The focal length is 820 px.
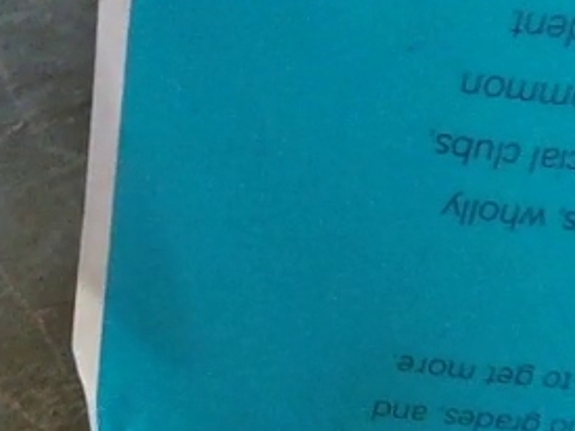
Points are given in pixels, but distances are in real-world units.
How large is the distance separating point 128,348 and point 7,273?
1.6 cm

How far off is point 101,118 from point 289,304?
0.03 metres

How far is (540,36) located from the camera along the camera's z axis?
0.08 m

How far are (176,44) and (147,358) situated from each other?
0.114ft

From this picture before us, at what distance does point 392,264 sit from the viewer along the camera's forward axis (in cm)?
8.9

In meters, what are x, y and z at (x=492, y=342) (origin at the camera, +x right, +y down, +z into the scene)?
(0.022, 0.014, 0.094)

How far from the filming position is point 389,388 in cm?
9.5

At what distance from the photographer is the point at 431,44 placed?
3.17 inches

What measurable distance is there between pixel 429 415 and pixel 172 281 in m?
0.03

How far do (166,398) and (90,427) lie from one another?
0.01 metres

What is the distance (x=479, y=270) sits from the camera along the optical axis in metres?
0.09

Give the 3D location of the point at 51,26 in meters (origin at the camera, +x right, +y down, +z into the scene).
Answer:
(-0.023, -0.018, 0.076)

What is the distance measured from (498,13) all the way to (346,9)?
0.01 m

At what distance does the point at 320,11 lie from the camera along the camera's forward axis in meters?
0.08

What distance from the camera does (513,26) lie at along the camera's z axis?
8.1cm

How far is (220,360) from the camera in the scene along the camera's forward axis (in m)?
0.09

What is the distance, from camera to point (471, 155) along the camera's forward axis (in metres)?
0.09

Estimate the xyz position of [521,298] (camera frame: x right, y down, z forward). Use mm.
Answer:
(25, 9, 92)
